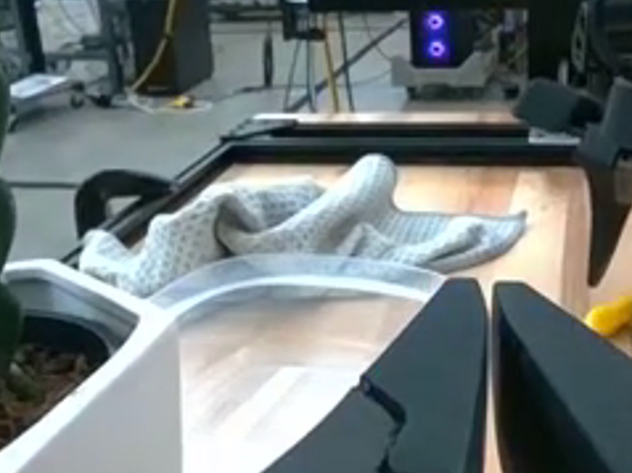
Estimate depth: point <382, 392>.

2.9 in

what is distance between point <382, 392> and point <59, 291>

9.5 in

between point <519, 453> and point <59, 291> which is further from camera

point <59, 291>

